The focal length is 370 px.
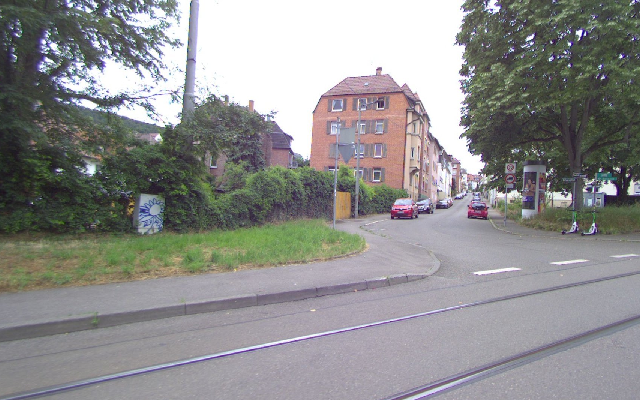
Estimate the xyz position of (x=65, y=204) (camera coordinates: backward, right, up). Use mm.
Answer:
(-10042, -6896, -126)

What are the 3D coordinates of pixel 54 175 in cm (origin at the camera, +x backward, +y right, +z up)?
(-950, -679, 61)

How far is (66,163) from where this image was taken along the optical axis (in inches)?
401

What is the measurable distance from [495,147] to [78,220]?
21525 millimetres

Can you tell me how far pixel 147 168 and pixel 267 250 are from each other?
5316 millimetres

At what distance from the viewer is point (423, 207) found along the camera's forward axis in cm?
3765

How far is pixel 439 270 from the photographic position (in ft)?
26.2

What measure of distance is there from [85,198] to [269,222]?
6516 mm

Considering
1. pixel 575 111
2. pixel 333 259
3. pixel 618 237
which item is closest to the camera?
pixel 333 259

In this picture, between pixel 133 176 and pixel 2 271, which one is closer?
pixel 2 271

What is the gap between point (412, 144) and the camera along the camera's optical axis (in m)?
46.6

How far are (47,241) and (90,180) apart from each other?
102 inches

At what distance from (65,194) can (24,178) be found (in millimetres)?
1083

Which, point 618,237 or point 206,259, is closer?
point 206,259

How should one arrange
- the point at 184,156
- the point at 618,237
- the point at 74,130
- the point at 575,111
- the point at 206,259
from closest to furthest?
the point at 206,259 < the point at 74,130 < the point at 184,156 < the point at 618,237 < the point at 575,111

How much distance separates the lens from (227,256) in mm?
7410

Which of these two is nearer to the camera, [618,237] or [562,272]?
[562,272]

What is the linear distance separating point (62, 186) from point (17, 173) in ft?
3.44

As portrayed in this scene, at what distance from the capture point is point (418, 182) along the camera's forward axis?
57.0 m

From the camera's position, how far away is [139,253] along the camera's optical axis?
25.3 ft

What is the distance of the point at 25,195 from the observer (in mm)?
9254

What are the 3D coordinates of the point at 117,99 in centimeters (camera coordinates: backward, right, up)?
(-1339, -733, 348)

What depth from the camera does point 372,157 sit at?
47.7 m
